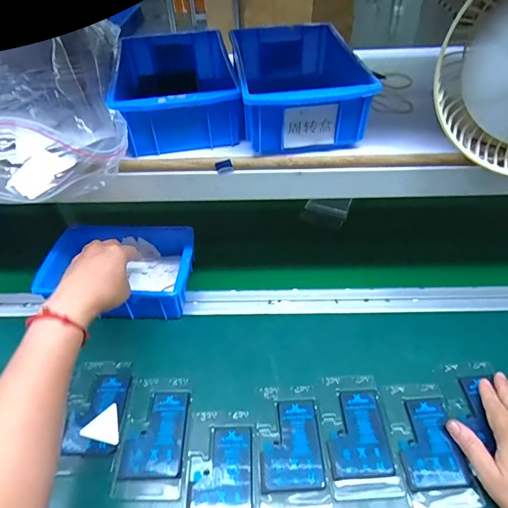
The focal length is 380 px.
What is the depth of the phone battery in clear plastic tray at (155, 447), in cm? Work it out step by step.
Edge pixels: (157, 392), (146, 501)
Actual size ≈ 12.2 cm
Size in the image = sqrt((157 - 146)^2 + (501 - 392)^2) = 110 px
Depth = focal length * actual size / size in the image = 380 * 12.2 / 110 = 42.1 cm
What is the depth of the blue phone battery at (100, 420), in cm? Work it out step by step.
Edge pixels: (104, 376), (89, 455)
Actual size ≈ 9.6 cm
Size in the image = sqrt((104 - 89)^2 + (455 - 376)^2) = 80 px
Depth = focal length * actual size / size in the image = 380 * 9.6 / 80 = 45.6 cm
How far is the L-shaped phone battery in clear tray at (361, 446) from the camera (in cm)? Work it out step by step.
Edge pixels: (356, 390), (370, 500)
Actual size ≈ 12.4 cm
Size in the image = sqrt((370 - 356)^2 + (500 - 390)^2) = 111 px
Depth = focal length * actual size / size in the image = 380 * 12.4 / 111 = 42.5 cm
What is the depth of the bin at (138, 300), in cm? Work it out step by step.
Edge pixels: (37, 270), (189, 273)
Actual size ≈ 22.2 cm
Size in the image = sqrt((189 - 37)^2 + (273 - 270)^2) = 152 px
Depth = focal length * actual size / size in the image = 380 * 22.2 / 152 = 55.5 cm
